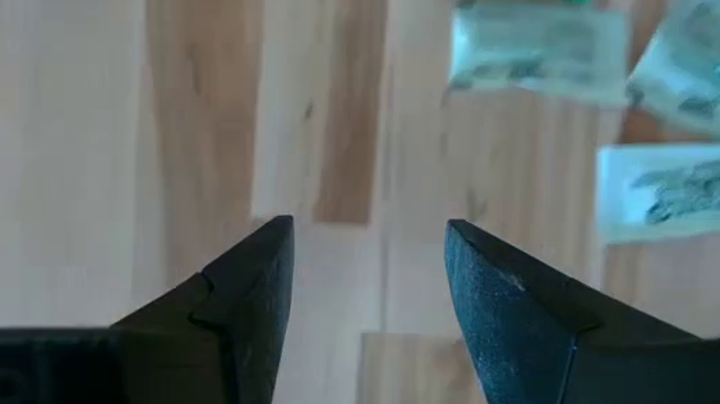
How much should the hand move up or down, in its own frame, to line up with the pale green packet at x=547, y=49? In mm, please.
39 mm up

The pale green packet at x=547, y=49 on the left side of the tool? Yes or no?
No

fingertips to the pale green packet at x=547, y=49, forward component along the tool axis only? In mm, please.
~70 mm

